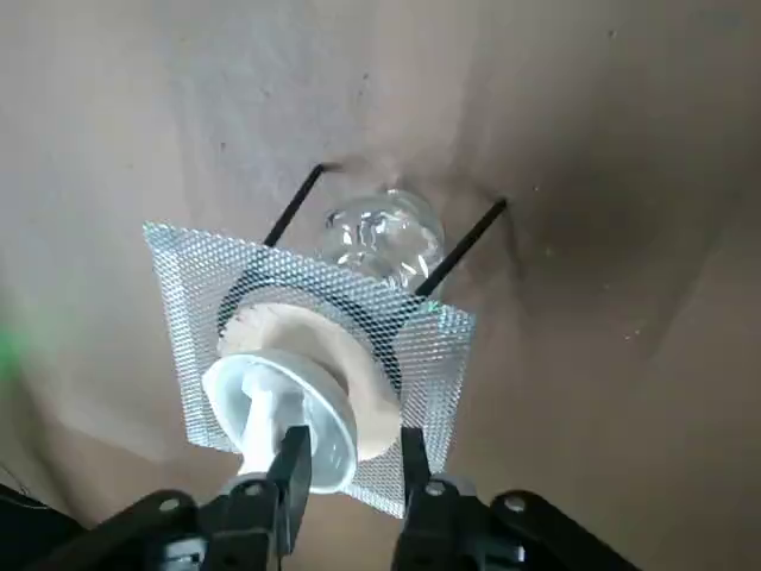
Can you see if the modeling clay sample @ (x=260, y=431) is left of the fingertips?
Yes.
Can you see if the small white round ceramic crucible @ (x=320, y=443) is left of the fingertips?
Yes.
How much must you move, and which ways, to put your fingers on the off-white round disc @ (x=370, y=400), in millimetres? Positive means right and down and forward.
4, -14, 8
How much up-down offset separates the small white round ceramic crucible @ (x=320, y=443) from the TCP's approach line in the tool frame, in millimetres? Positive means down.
-1
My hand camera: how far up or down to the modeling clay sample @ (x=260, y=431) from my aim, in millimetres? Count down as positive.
-8
